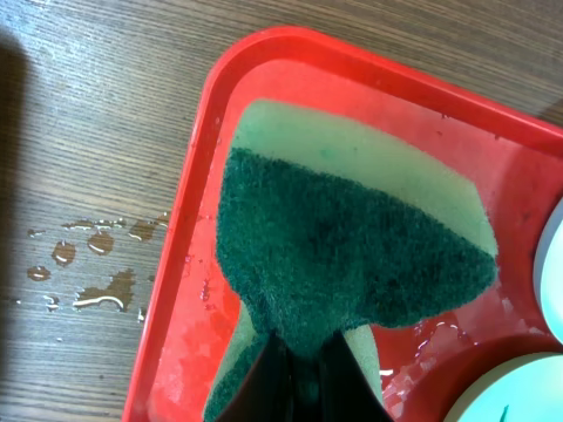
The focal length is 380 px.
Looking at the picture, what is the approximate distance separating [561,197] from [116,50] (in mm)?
296

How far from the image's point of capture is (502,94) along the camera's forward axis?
0.23 metres

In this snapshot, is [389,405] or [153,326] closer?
[153,326]

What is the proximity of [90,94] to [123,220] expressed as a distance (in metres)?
0.07

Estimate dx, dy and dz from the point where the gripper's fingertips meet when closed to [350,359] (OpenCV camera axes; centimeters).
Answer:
(0.8, -0.5, -2.2)

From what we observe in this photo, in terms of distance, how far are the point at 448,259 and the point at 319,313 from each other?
0.03m

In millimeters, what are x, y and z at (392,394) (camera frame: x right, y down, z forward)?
(84, 139, 281)

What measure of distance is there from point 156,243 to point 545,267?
258mm

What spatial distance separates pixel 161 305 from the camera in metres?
0.23

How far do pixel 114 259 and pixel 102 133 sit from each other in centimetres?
7.5

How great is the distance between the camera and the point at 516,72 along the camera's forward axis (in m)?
0.23

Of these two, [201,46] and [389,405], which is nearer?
[201,46]

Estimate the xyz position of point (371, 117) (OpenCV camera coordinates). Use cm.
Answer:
(5.4, -5.6, 22.5)

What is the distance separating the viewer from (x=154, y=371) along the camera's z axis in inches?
9.94

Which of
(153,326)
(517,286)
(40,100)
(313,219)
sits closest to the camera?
(313,219)

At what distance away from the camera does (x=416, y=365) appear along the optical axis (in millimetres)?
277

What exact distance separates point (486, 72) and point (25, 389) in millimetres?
354

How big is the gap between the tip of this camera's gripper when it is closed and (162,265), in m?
0.15

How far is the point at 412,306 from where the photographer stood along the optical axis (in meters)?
0.08

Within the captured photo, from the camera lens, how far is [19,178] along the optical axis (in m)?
0.22

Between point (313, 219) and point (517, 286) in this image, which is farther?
point (517, 286)

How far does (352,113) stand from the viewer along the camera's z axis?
224mm

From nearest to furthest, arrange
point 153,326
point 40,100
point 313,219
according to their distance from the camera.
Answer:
point 313,219 < point 40,100 < point 153,326

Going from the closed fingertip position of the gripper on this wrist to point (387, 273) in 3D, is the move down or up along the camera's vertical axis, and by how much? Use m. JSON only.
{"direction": "up", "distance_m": 0.020}

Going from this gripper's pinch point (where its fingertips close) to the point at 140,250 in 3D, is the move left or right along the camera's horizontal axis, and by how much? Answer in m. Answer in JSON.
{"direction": "left", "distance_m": 0.091}

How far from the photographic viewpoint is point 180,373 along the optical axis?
0.845ft

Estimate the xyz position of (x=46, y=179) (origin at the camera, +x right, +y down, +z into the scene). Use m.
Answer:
(-0.131, -0.017, 0.220)
